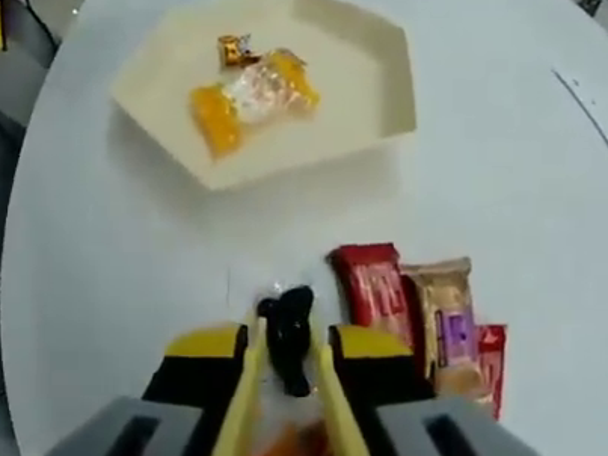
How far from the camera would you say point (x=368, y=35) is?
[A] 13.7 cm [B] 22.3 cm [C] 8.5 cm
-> [B]
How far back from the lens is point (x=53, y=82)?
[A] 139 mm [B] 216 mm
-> [B]
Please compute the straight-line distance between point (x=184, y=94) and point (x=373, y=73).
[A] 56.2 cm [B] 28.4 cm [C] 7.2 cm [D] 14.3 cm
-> [D]
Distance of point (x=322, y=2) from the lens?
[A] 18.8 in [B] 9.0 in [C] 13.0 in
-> [B]
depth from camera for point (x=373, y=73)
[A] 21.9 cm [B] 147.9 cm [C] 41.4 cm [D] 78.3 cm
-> [A]
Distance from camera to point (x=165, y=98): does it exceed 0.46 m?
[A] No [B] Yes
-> [A]
